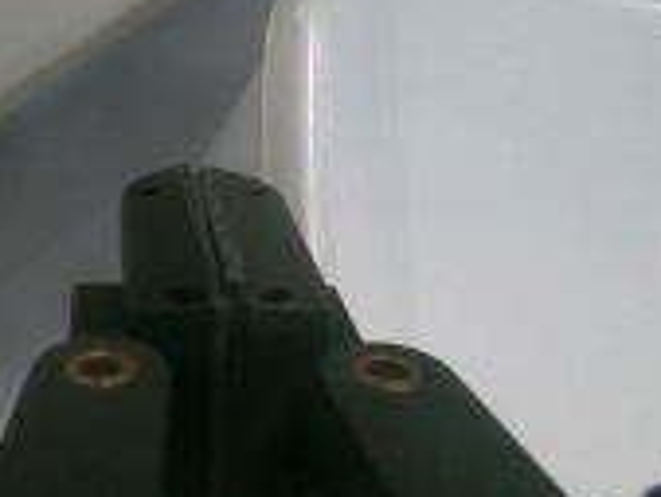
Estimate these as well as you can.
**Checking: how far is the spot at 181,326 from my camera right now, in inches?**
The spot at 181,326 is at a depth of 3.3 in.

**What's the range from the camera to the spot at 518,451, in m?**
The spot at 518,451 lies at roughly 0.072 m from the camera.

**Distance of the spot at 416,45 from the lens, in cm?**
From the viewpoint of this photo, the spot at 416,45 is 16.5 cm away.

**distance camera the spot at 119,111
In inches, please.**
Measured from the camera, the spot at 119,111 is 6.6 in away.

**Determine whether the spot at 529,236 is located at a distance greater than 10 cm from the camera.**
Yes

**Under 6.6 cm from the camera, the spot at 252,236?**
No

